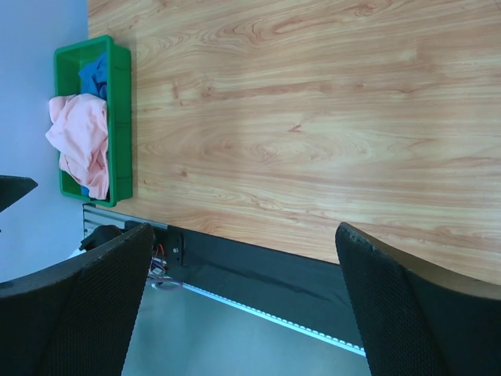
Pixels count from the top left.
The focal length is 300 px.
Length of the pink cloth (longest side)?

20.4cm

What's the z-distance of the pink cloth from the camera?

69.0cm

